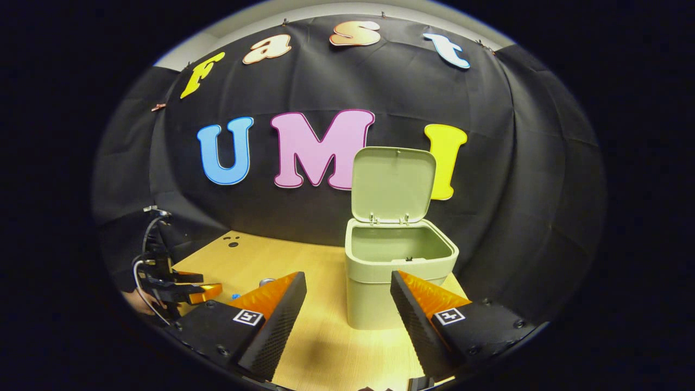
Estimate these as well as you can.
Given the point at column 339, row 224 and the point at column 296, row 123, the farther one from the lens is the point at column 339, row 224.
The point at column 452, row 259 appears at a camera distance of 24 cm.
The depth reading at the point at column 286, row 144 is 55 cm.
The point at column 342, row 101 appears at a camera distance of 48 cm.
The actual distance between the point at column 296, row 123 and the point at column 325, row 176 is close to 24 cm.
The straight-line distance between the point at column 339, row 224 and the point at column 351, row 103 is 50 cm.
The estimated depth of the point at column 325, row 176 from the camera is 59 cm.
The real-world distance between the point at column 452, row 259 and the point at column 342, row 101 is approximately 57 cm.
